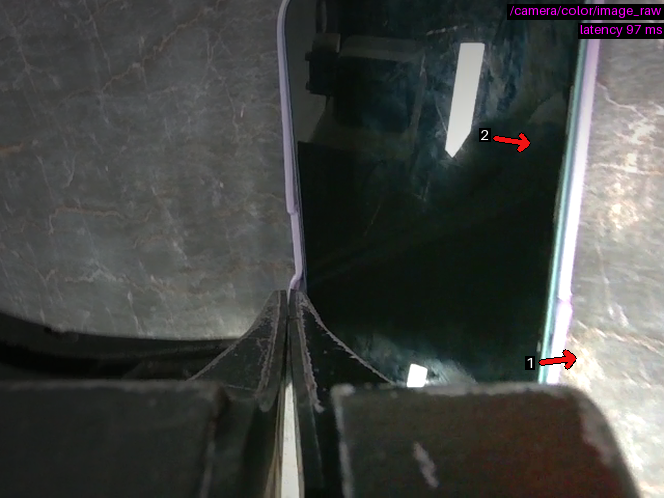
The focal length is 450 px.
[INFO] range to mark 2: 11.8 centimetres
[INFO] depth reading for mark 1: 13.4 centimetres
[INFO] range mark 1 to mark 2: 6.3 centimetres
